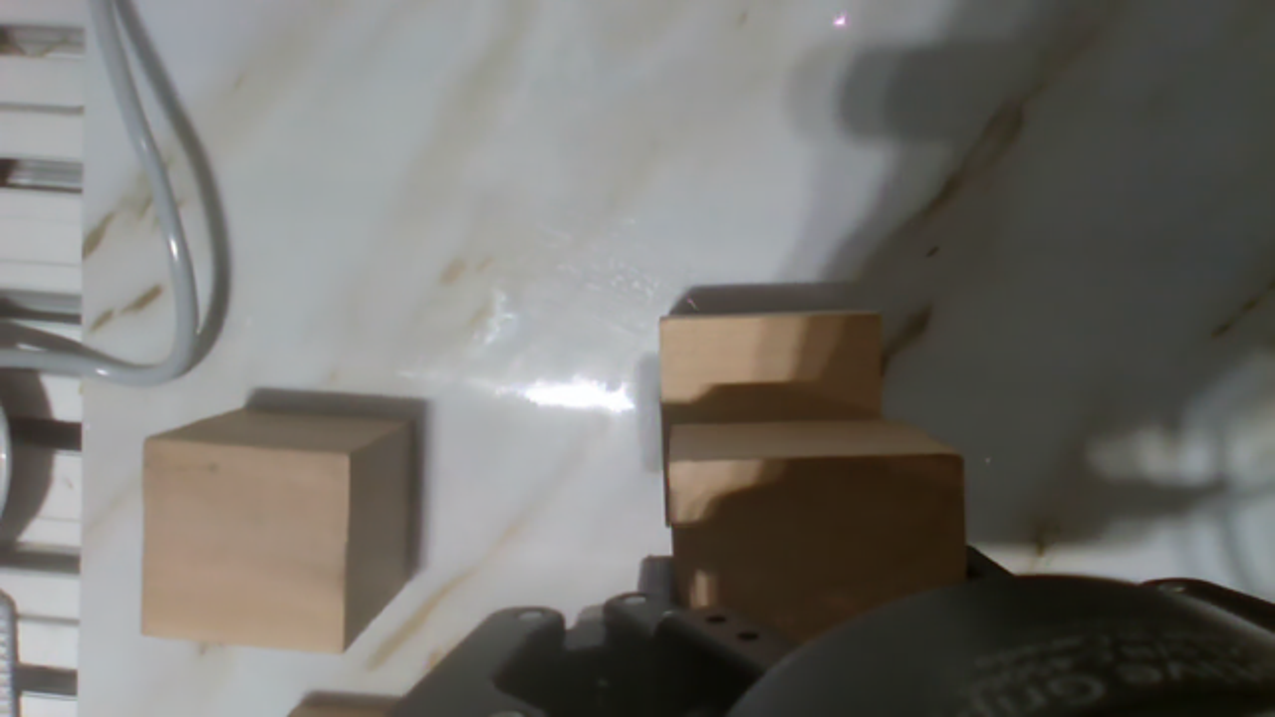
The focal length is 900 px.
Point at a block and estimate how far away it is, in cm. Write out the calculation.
Position in the image: (275, 488)
Edges: (145, 525), (410, 536)
Size in the image = sqrt((410 - 145)**2 + (536 - 525)**2) = 265 px
Real size ~ 7.9 cm
Distance from the camera = focal length * real size / size in the image = 900 * 7.9 / 265 = 26.8 cm
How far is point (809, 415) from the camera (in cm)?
24.4
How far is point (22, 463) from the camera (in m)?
0.32
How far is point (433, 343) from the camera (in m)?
0.31
